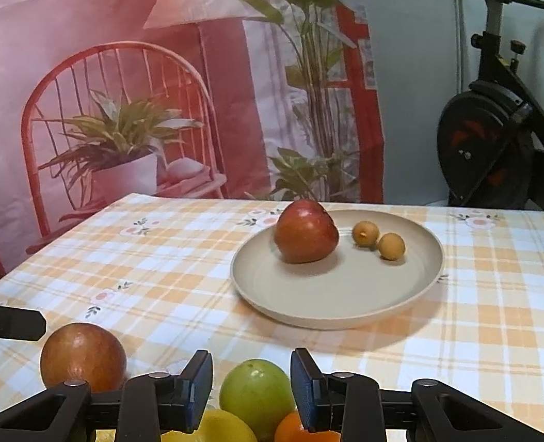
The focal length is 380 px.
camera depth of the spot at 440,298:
305 millimeters
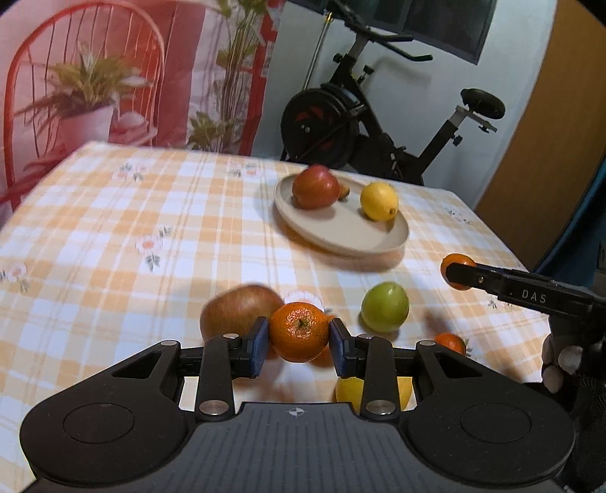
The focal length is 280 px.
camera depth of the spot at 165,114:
639 millimeters
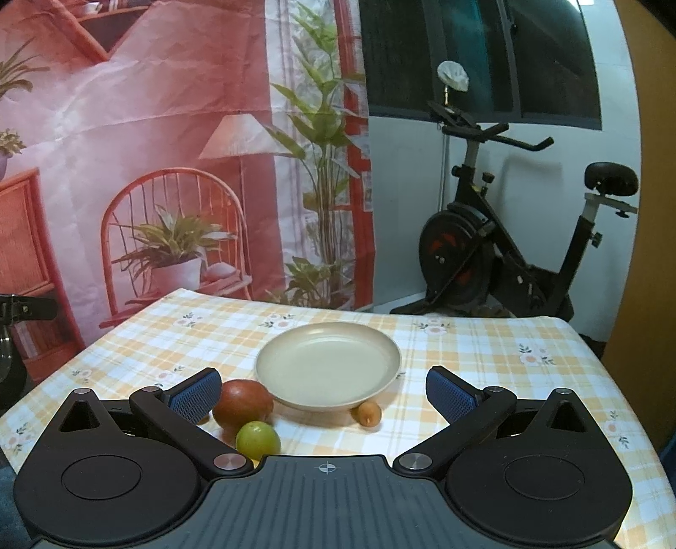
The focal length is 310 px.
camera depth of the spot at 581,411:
61 millimeters
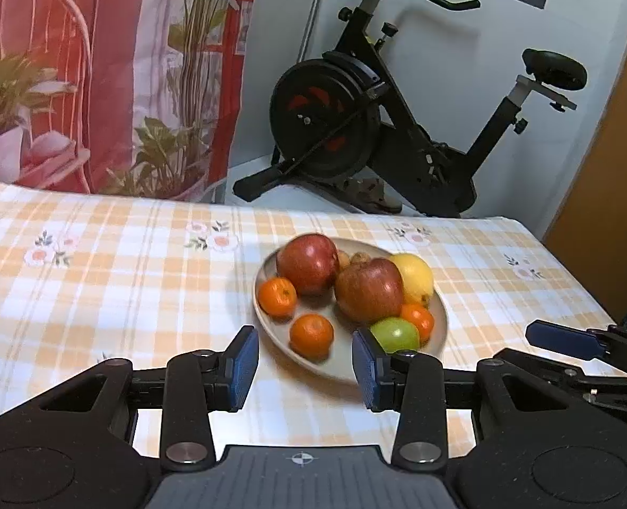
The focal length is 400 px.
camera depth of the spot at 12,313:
294 millimeters
